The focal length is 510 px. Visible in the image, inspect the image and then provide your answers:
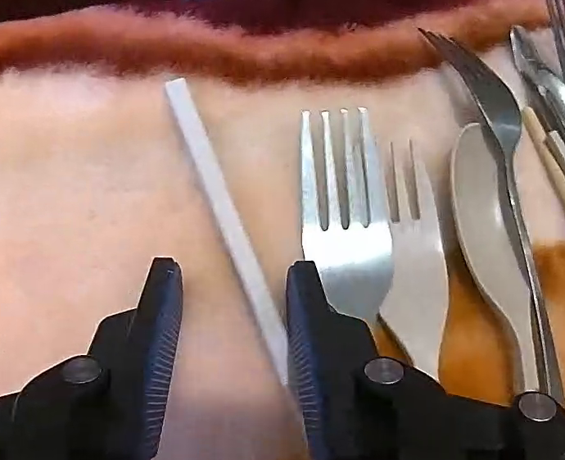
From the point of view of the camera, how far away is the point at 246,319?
0.418 ft

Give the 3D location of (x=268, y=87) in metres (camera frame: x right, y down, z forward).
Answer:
(-0.004, -0.043, 0.150)

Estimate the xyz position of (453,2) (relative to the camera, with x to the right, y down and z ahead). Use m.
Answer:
(0.069, -0.087, 0.177)

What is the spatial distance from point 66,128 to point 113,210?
31mm

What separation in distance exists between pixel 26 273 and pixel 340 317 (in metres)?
0.082

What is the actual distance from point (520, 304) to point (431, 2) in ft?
0.384

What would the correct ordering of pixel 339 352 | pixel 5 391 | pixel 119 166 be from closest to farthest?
pixel 339 352 < pixel 5 391 < pixel 119 166

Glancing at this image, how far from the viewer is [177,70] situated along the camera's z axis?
0.487ft

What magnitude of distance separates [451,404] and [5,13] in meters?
0.185

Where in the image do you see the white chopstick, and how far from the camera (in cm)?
(221, 206), 13.4 cm

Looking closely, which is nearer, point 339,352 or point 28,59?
point 339,352

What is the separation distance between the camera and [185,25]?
15.6 cm

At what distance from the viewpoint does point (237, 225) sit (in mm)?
133

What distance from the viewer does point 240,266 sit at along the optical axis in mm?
130

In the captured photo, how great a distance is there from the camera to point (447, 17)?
0.568 feet

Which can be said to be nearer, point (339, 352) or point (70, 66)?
point (339, 352)

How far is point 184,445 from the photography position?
0.115 meters

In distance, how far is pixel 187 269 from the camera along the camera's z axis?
0.424 ft
